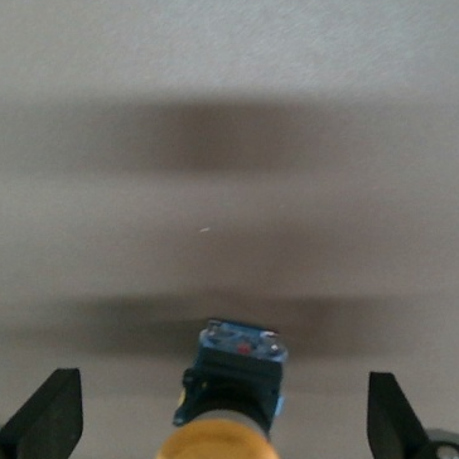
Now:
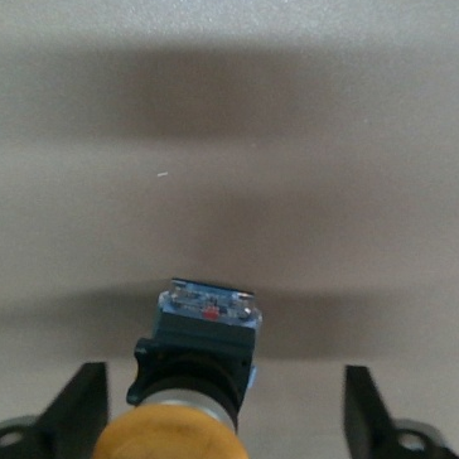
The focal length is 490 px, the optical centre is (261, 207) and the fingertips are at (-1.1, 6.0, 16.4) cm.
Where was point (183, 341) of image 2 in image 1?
[222, 371]
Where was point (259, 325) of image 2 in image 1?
[284, 360]
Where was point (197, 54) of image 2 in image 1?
[223, 110]
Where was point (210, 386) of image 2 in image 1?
[247, 408]
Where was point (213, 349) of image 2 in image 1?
[247, 379]
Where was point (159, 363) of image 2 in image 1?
[203, 390]
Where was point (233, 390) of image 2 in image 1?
[265, 413]
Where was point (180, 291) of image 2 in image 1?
[217, 330]
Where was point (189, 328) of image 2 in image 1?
[226, 361]
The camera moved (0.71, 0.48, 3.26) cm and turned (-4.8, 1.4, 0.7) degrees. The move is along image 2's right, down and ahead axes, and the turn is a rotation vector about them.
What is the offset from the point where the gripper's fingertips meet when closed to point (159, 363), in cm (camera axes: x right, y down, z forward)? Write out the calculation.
In image 1: (203, 390)
Lens distortion: small
Without the rotation = (203, 390) rotated by (4.8, -1.4, -0.7) degrees = (194, 346)
Parallax in x = 194 − 159 = 35 px
Pixels from centre = 194 − 261 = -67 px
Depth = (focal length × move right − pixels from centre × move ahead) ÷ parallax = (490 × 0.71 − (-67) × 3.26) ÷ 35 = (347.9 − (-218.42)) ÷ 35 = 566.32 ÷ 35 = 16.2 cm
Right of the camera = (x − centre x) × depth ÷ focal length = (159 − 261) × 16.2 ÷ 490 = -3.4 cm
Down from the camera = (y − centre y) × depth ÷ focal length = (363 − 207) × 16.2 ÷ 490 = 5.2 cm
Offset = (right, down, depth) − fingertips = (-3.4, 5.2, 16.2) − (-1.1, 6.0, 16.4) = (-2.3, -0.8, -0.2) cm
Is that point where the fingertips would close? maybe
